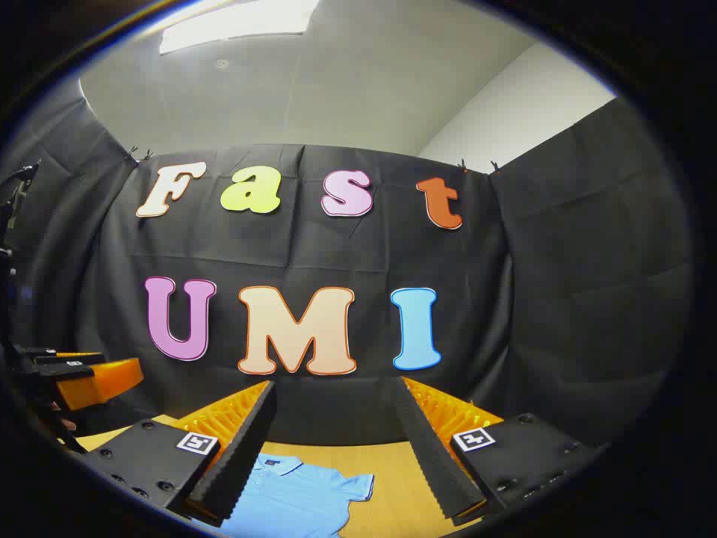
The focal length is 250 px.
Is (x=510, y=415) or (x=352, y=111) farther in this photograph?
(x=352, y=111)

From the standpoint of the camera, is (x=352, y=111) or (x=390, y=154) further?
(x=352, y=111)

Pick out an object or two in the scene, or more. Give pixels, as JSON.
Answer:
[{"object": "shirt", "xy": [296, 498]}, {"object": "table", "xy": [393, 479]}]

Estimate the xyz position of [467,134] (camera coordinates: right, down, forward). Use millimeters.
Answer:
(1180, -1585, 1929)

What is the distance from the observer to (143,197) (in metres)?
0.72

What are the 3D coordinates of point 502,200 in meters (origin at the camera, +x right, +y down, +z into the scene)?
(0.807, -0.431, 1.103)

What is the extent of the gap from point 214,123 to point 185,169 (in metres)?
2.31

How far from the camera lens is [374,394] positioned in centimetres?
65.7

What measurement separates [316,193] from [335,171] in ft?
0.59

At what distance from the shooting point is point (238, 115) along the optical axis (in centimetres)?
210.8

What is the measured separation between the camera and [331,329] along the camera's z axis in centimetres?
70.8

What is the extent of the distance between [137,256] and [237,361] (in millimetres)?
614

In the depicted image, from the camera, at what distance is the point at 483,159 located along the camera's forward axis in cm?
164.5

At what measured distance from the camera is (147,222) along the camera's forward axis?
2.214ft

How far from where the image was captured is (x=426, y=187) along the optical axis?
1.07m

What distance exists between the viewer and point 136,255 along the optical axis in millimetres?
615

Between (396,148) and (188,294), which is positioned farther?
(396,148)

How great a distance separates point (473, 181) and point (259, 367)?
55.66 inches
